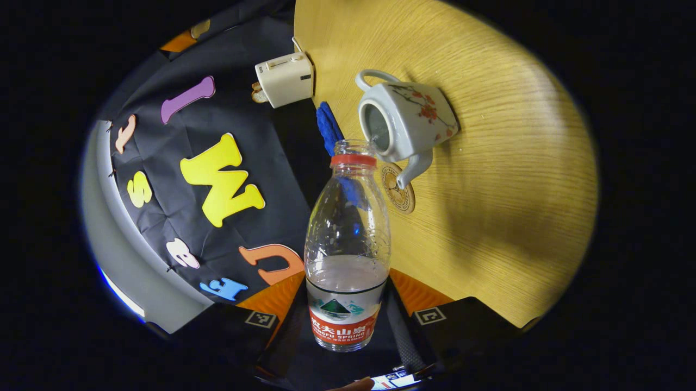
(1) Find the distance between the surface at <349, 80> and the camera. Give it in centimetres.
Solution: ~28.6 cm
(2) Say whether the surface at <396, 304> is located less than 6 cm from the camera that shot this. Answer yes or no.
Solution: No
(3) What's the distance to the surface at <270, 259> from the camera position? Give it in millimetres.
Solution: ~696 mm
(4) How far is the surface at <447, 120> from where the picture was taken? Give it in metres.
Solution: ~0.116 m
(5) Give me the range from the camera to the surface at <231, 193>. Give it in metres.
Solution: ~0.575 m
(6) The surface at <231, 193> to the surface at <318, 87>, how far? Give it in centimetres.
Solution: ~55.9 cm
